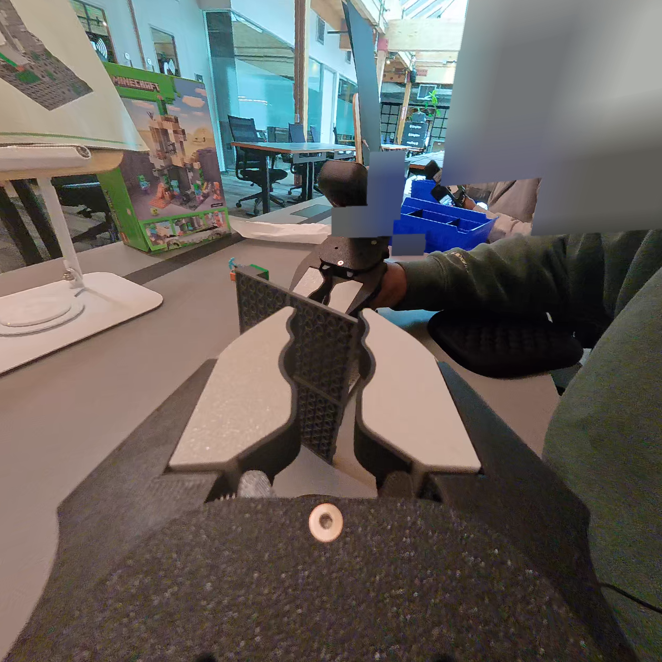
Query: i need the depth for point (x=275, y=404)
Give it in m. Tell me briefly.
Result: Looking through the camera, point (x=275, y=404) is about 0.076 meters away.
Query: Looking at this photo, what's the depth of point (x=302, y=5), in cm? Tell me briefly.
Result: The distance between the lens and point (x=302, y=5) is 404.1 centimeters.
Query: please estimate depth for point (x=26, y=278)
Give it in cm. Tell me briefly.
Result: Point (x=26, y=278) has a depth from the camera of 41.0 centimeters.
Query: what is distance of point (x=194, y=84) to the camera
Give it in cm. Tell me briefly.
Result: In this image, the depth of point (x=194, y=84) is roughly 49.3 centimeters.
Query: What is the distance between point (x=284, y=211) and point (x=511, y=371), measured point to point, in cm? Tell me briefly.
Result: The Euclidean distance from point (x=284, y=211) to point (x=511, y=371) measures 96.2 centimeters.
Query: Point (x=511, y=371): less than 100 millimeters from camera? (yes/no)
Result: no
